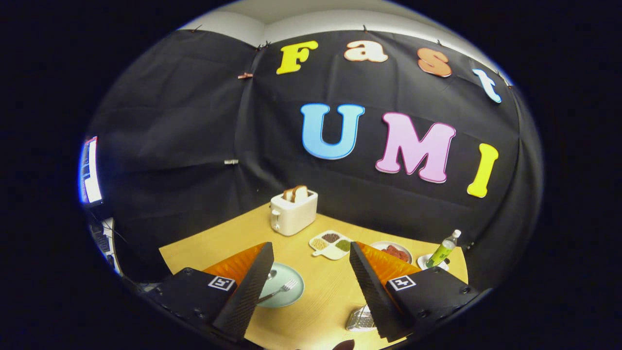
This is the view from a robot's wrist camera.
Question: Estimate how far from the lens the spot at column 444, row 158 is. No need to be exact. Spell it out.
Answer: Five hundred eight millimetres.

Question: Estimate how far from the lens the plate located at column 291, row 297 is. No need to be exact. Spell it out.
Answer: Three hundred twenty-two millimetres.

Question: Estimate how far from the lens the spot at column 415, row 254 is. No need to be exact. Spell it out.
Answer: Five hundred eight millimetres.

Question: Estimate how far from the lens the table located at column 320, row 296 is. No need to be exact. Spell it out.
Answer: Three hundred thirty-nine millimetres.

Question: Estimate how far from the lens the spot at column 236, row 109 is. No need to be exact. Spell it out.
Answer: Eight hundred seventy-five millimetres.

Question: Estimate how far from the lens the spot at column 267, row 83 is. No need to be exact. Spell it out.
Answer: Eight hundred one millimetres.

